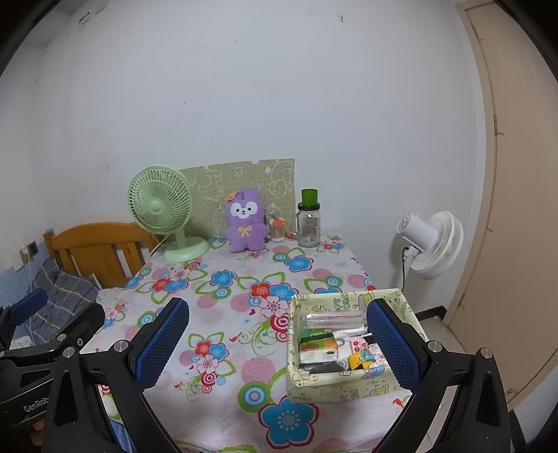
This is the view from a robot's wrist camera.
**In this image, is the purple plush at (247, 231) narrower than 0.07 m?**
nope

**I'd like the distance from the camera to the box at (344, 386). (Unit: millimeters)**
209

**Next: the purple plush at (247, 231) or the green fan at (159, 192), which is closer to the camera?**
green fan

